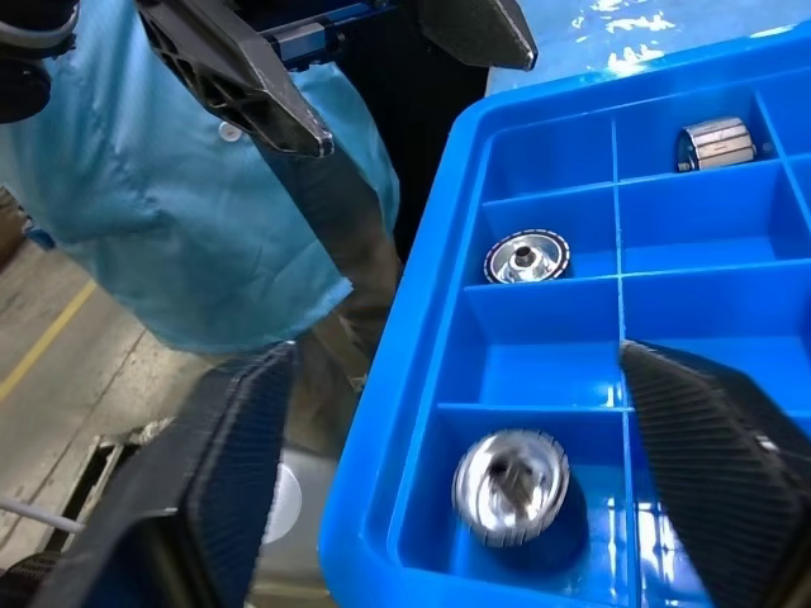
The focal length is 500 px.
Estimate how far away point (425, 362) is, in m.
0.17
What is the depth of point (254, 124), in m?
0.13
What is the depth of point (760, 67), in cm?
19.1
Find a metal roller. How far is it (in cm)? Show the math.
Location: (513, 484)
Opposite edges: (468, 525), (557, 444)
Span in the image = √((557 − 468)² + (525 − 444)²) = 120 px
Actual span ≈ 3.5 cm
Depth = focal length × actual span / span in the image = 500 × 3.5 / 120 = 14.6 cm
